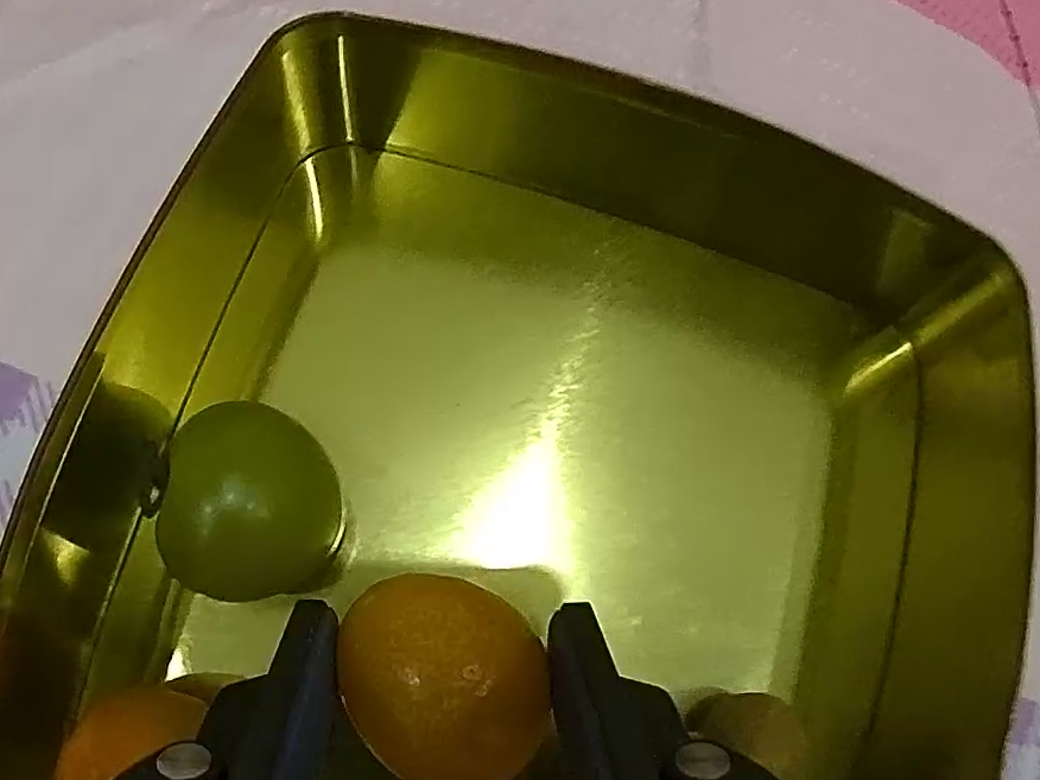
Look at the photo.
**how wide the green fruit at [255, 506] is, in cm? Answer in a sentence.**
The estimated width of the green fruit at [255, 506] is 3.3 centimeters.

